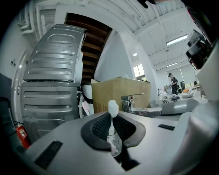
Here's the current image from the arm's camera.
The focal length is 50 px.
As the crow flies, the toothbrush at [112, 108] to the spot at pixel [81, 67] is 53.8 centimetres.
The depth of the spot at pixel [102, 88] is 41.7 centimetres.
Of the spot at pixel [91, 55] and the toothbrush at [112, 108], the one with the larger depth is the spot at pixel [91, 55].
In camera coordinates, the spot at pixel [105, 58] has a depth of 148.4 centimetres.
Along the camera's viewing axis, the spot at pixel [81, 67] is 47.4 centimetres out.
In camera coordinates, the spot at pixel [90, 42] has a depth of 120.8 centimetres.
